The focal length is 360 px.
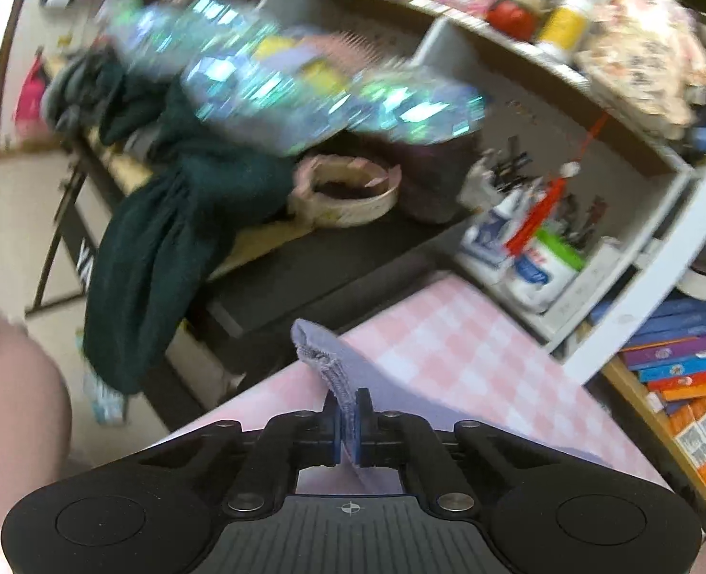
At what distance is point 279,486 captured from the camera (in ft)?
0.20

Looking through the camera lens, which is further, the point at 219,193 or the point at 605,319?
the point at 605,319

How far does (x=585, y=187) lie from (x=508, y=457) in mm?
585

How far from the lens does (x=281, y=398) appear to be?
0.19 metres

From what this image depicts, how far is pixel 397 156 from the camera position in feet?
1.04

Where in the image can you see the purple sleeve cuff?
[325,358]

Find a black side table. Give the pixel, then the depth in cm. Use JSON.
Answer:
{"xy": [303, 267], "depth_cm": 25.8}

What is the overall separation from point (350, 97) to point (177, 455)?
28.9 cm

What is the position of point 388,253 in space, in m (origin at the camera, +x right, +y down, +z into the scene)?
(0.031, -0.029, 0.312)

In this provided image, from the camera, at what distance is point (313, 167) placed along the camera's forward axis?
29.8cm

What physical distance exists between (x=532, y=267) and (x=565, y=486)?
424 mm

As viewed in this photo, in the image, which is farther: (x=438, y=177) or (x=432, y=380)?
(x=438, y=177)

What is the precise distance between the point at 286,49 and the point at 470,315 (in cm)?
36.0

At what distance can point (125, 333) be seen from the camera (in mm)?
187

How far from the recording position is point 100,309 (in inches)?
7.77

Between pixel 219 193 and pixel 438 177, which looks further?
pixel 438 177

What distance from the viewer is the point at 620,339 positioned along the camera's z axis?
33.0cm

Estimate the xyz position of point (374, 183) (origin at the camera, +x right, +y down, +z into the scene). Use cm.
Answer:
(1.9, -9.3, 31.1)

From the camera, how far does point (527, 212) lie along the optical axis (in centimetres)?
39.7

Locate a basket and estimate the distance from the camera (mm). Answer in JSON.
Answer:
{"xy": [346, 195], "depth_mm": 305}
